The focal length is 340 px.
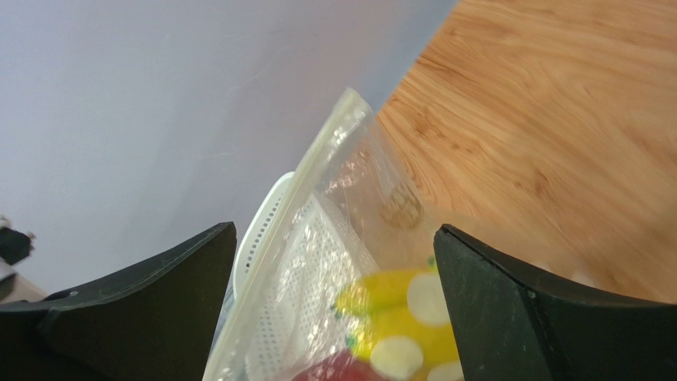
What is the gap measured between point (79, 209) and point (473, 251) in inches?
26.61

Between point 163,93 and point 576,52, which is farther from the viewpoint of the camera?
point 163,93

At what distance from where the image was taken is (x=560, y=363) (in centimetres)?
6.5

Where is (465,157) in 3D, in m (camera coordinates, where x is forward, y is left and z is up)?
(0.398, -0.154, 0.037)

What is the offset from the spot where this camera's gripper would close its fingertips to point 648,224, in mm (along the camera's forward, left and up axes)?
(101, -234, -9)

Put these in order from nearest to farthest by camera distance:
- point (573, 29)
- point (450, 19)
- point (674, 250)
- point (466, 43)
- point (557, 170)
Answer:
point (674, 250) < point (557, 170) < point (573, 29) < point (466, 43) < point (450, 19)

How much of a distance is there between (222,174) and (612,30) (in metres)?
0.567

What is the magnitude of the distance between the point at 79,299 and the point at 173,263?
0.097ft

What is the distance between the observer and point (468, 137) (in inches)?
15.86

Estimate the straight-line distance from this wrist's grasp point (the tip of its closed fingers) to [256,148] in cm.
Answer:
48.7

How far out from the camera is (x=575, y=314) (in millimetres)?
60

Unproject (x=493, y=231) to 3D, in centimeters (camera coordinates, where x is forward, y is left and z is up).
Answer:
(34.4, -16.2, -4.3)

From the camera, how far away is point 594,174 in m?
0.287

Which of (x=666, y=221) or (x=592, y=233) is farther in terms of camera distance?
(x=592, y=233)

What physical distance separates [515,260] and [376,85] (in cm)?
54.4

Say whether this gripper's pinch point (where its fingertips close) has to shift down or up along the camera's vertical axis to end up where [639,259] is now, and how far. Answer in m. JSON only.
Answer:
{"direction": "down", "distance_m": 0.034}

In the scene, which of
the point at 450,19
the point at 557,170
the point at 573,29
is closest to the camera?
the point at 557,170

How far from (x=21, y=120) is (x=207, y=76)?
0.260 metres

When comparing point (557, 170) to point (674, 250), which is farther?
point (557, 170)

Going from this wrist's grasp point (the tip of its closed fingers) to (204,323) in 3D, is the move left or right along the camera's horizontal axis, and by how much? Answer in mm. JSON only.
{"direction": "left", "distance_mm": 43}

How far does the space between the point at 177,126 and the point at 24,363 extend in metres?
0.546

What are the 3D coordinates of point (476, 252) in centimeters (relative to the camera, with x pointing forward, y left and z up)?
(10.4, -4.3, -1.9)

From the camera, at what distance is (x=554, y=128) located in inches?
12.82

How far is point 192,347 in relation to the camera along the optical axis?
4.12 inches

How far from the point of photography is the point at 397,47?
57.3cm

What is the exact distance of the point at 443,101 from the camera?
1.492 feet

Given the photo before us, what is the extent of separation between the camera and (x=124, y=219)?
0.618 metres
